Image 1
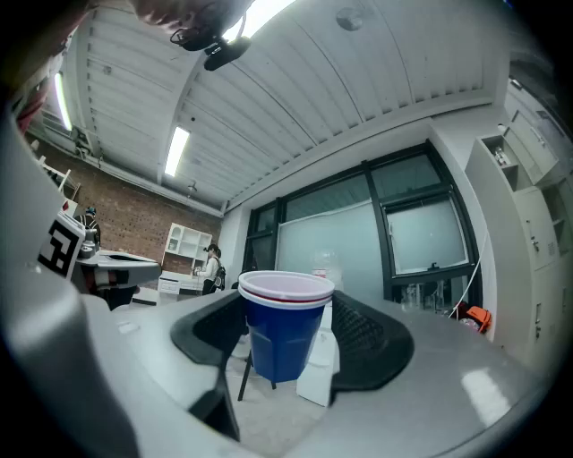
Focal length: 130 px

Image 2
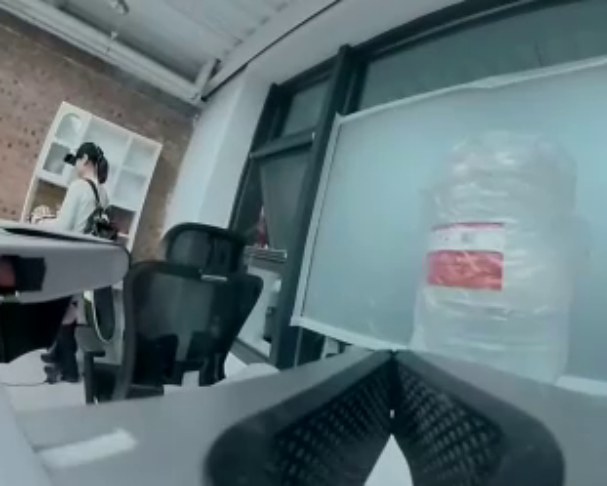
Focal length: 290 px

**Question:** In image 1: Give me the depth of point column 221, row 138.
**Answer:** ~1.63 meters.

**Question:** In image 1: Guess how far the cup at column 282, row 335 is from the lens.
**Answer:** ~0.07 meters.

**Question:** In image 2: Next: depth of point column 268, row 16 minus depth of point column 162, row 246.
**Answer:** ~1.01 meters.

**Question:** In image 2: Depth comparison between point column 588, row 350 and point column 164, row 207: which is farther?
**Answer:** Point column 164, row 207.

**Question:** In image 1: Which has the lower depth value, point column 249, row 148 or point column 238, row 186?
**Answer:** Point column 249, row 148.

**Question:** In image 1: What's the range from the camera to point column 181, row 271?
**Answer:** ~2.53 meters.

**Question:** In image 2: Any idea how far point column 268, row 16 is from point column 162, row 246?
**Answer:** ~2.01 meters.

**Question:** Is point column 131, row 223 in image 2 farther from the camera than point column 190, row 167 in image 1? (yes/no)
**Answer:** Yes.

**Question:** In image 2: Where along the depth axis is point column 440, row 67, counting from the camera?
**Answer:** ~1.30 meters.

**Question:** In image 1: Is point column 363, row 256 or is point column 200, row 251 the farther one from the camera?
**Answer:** Point column 200, row 251.

